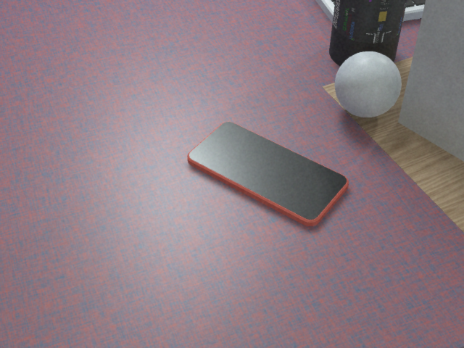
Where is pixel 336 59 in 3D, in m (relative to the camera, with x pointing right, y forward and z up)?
(0.118, 0.792, 0.129)

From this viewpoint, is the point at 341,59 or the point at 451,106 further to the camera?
the point at 341,59

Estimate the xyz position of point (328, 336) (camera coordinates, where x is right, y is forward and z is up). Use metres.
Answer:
(0.075, 0.545, -0.126)

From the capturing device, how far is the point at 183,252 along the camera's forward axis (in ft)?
1.976

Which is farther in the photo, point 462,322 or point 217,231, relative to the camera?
point 217,231

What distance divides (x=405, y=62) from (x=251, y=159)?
0.805 ft

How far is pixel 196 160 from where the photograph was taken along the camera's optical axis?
67.1 centimetres

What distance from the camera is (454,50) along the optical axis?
627mm

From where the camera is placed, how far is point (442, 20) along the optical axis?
24.43 inches

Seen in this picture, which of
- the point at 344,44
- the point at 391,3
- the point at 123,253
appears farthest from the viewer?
the point at 344,44

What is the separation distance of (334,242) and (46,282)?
0.247 meters

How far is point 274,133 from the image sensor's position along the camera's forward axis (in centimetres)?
71.1

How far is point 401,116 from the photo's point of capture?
28.21 inches

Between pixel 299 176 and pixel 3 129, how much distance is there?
0.304m

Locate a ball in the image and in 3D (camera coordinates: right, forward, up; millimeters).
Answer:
(367, 84), at (132, 682, 87)

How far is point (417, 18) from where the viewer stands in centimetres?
85.8

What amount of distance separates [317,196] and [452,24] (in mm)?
192

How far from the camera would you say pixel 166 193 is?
25.63 inches
